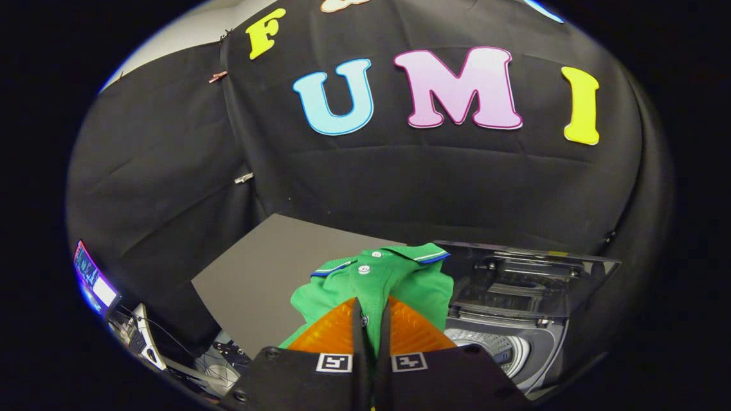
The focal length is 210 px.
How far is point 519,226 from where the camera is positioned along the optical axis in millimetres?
643

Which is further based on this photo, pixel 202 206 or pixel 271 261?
pixel 202 206

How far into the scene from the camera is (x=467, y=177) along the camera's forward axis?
641 mm

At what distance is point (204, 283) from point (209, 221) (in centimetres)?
68.8

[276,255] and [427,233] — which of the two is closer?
[276,255]

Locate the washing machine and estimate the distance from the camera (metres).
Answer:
[523, 331], 0.273 metres

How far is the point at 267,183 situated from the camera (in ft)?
3.384

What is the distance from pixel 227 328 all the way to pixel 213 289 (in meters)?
0.128

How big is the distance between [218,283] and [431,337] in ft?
1.469

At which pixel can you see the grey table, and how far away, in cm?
(260, 273), 34.1 cm

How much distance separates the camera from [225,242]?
953 mm

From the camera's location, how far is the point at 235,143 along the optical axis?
0.904 meters

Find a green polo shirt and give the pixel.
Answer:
(375, 280)

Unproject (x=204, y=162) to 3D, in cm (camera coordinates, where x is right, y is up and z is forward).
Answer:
(-79.0, 24.8, 79.0)

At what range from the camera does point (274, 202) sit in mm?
1085

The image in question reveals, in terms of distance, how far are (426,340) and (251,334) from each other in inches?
11.99

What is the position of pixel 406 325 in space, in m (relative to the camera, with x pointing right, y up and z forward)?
(0.021, -0.074, 0.094)

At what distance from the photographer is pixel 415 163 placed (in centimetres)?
69.5

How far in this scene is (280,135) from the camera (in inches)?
33.18

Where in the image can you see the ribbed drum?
(494, 347)

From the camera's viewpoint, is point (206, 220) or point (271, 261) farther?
point (206, 220)

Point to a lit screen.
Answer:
(92, 280)
